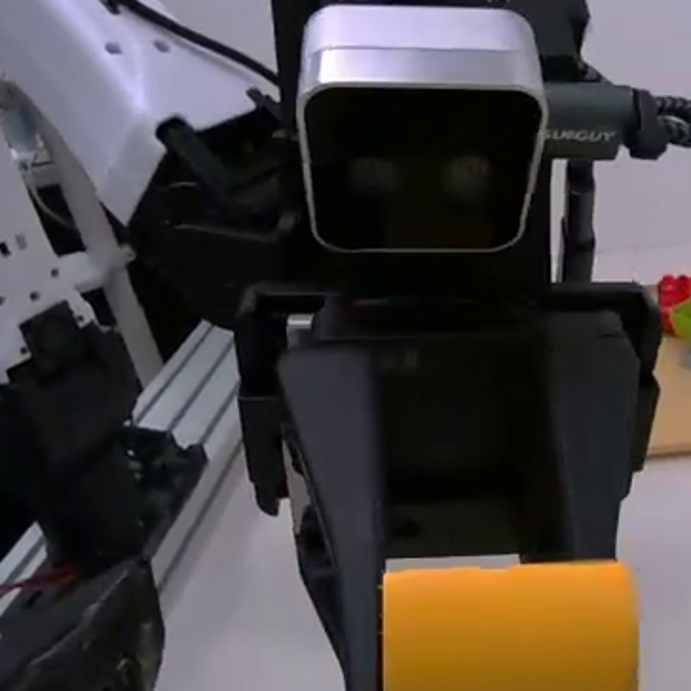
estimated depth of the yellow block at (502, 657) - 3 inches
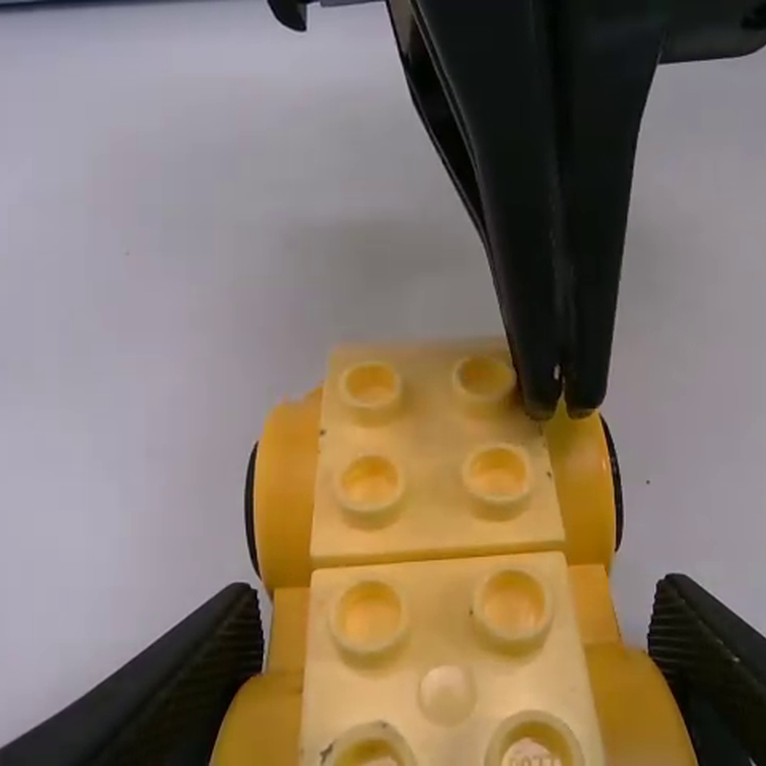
estimated depth of the pale yellow block at (433, 655) - 3 inches
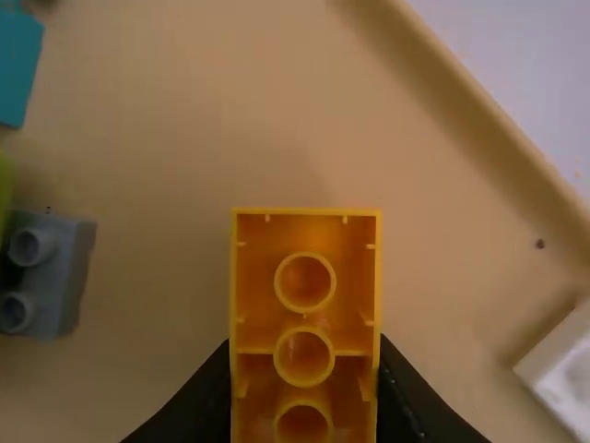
estimated depth of the orange block - 3 inches
